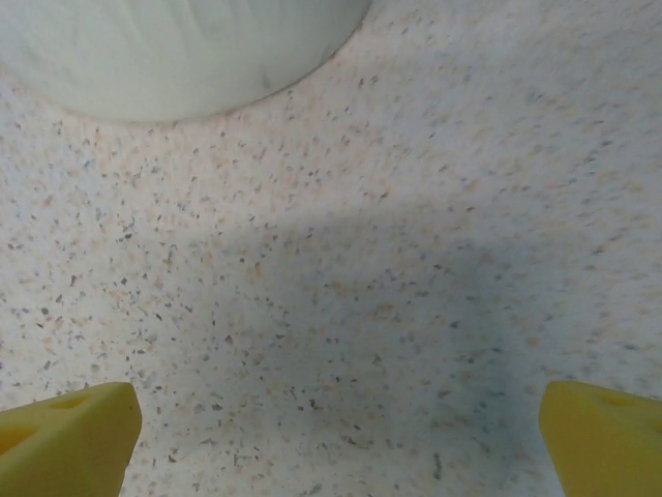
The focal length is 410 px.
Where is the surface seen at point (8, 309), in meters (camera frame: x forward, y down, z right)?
(0.163, 0.023, -0.132)

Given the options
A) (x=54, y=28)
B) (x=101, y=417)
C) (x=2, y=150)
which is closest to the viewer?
(x=101, y=417)

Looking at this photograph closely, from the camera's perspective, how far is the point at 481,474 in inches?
5.33

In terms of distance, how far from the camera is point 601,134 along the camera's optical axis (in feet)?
0.60

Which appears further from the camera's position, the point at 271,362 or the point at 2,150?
the point at 2,150

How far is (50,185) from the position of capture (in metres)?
0.18

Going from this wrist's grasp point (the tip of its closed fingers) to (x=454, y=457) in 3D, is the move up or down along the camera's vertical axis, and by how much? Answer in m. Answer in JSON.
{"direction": "down", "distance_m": 0.035}

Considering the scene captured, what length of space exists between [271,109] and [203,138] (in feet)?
0.12

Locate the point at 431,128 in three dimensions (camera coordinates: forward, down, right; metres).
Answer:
(0.188, -0.057, 0.046)

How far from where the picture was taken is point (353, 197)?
6.93 inches

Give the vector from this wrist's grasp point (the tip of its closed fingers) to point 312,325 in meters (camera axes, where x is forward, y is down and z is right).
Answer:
(0.063, -0.007, -0.009)

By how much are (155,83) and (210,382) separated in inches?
4.79

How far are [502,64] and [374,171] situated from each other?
90mm

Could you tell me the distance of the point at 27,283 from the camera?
16.7 centimetres

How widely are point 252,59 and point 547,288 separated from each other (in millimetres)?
157

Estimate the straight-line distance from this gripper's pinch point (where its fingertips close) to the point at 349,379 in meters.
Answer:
0.06

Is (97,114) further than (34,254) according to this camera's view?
Yes

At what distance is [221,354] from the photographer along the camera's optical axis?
0.502ft

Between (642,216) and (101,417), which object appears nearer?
(101,417)

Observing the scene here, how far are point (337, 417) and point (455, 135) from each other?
13.2 cm

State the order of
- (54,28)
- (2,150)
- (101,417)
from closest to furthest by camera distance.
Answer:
(101,417)
(54,28)
(2,150)

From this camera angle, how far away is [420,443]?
139mm

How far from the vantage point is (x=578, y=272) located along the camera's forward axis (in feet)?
0.53

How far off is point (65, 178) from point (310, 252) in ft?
0.40

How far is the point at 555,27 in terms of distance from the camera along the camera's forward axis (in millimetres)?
208

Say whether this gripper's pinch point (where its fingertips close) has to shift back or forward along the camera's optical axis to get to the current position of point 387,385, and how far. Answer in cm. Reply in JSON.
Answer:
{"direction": "forward", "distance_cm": 5.4}

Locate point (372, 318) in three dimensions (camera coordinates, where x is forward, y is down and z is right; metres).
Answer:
(0.156, 0.025, 0.016)
